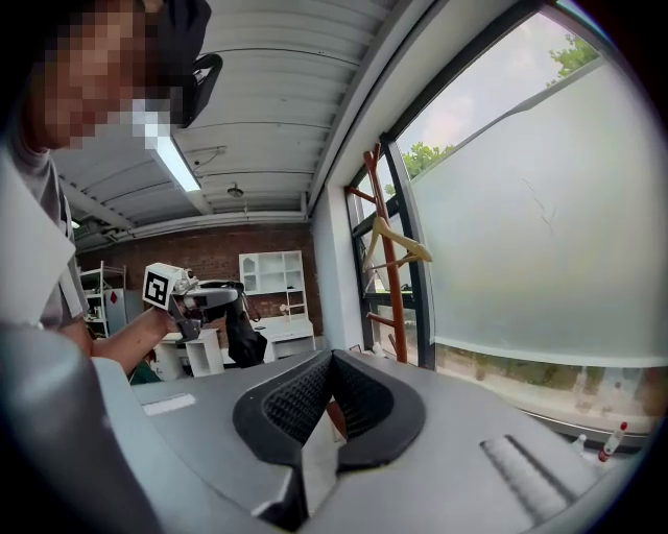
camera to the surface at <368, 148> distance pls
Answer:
approx. 5 feet
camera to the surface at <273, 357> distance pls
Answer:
approx. 6 feet
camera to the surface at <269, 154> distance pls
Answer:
approx. 5 feet
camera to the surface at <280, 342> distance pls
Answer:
approx. 8 feet
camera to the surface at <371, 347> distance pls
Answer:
approx. 6 feet
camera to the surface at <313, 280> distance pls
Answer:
approx. 10 feet
